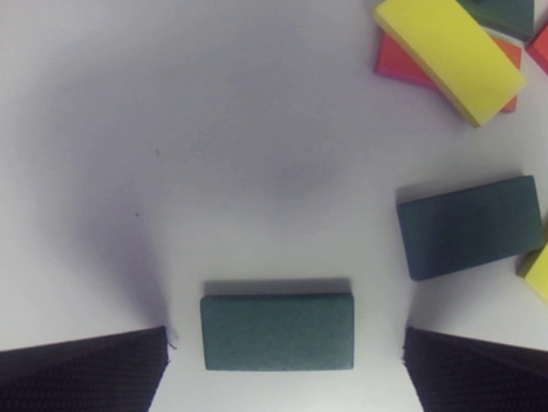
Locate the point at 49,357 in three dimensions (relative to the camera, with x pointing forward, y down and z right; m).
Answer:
(0.064, 0.026, -0.040)

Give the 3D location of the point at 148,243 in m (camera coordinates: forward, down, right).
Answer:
(0.119, 0.011, -0.037)

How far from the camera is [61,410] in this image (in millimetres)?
58

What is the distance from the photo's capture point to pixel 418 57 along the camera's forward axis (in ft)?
0.332

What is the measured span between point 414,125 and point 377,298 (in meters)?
0.049

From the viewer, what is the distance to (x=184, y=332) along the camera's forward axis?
0.118 meters

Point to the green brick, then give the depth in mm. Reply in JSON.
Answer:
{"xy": [277, 331], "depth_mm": 110}

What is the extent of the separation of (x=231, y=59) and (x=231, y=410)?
0.104 metres

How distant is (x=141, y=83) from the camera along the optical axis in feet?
0.387

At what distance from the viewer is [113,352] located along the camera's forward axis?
0.263 ft

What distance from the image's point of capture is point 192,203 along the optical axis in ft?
0.384

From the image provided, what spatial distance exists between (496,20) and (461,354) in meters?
0.093

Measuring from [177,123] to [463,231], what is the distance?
0.278 feet

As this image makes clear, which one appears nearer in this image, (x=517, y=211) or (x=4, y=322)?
(x=517, y=211)

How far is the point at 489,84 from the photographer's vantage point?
98 millimetres

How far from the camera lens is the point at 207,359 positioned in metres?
0.111

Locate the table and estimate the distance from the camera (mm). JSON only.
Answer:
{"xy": [234, 105], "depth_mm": 116}

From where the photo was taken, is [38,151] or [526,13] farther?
[38,151]
